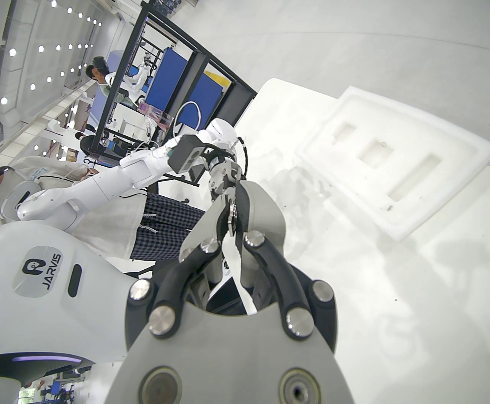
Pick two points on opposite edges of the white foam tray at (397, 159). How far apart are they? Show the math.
True size ≈ 20.4 cm
Edge pixels: (353, 201), (428, 113)
Size in pixels = √((428 − 353)² + (201 − 113)²) = 116 px
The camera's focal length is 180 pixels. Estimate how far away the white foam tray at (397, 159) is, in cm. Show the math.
Distance from the camera = focal length × true size ÷ size in pixels = 180 × 20.4 ÷ 116 = 31.7 cm
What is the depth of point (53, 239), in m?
0.352
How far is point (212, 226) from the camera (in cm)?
9.9
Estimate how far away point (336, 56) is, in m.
1.258
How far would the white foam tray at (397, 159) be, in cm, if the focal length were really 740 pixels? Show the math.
Distance from the camera = focal length × true size ÷ size in pixels = 740 × 20.4 ÷ 116 = 130.1 cm
